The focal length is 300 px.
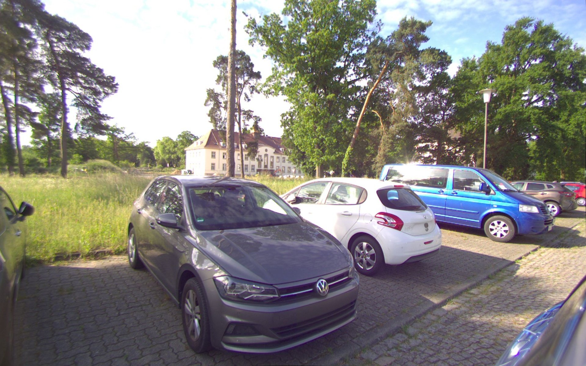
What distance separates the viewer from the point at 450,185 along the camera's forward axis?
29.1ft

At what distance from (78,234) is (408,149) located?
4966 centimetres

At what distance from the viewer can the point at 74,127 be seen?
38553 mm

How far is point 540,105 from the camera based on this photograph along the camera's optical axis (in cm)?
4923

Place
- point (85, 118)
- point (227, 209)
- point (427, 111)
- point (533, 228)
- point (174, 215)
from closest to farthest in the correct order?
point (174, 215) < point (227, 209) < point (533, 228) < point (85, 118) < point (427, 111)

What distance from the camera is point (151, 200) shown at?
169 inches

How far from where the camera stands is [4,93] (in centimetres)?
4129

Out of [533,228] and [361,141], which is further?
[361,141]

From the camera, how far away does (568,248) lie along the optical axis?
23.4 feet

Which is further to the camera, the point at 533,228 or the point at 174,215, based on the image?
the point at 533,228

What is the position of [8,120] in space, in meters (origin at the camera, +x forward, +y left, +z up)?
(37.37, 34.61, 7.00)

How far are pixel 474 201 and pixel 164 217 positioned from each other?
820 cm

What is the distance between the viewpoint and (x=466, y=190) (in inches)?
334

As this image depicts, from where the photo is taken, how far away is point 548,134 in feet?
174

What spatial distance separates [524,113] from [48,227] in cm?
5615

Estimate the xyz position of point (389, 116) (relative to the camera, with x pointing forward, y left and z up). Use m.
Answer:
(38.61, -12.78, 7.68)

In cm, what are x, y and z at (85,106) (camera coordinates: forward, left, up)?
(3844, 2582, 887)

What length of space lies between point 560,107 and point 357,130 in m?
32.8

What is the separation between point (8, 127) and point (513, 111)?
68888 mm

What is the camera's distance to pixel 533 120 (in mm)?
43434

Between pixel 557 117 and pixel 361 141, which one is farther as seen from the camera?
pixel 557 117

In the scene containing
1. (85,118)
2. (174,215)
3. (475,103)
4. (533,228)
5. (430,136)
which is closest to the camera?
(174,215)

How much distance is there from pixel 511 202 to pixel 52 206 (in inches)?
452
